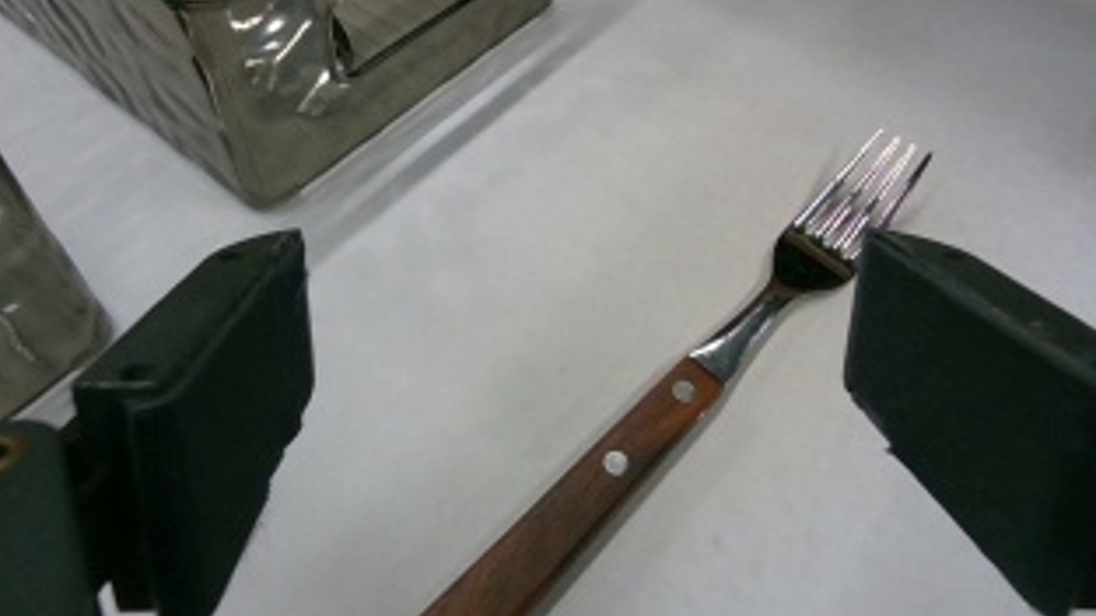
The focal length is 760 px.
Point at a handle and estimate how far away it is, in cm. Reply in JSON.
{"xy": [512, 575], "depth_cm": 16.4}
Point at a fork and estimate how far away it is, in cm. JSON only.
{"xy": [481, 610], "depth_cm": 15.9}
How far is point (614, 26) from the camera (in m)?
0.300
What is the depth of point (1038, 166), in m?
0.261
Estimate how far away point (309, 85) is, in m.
0.215
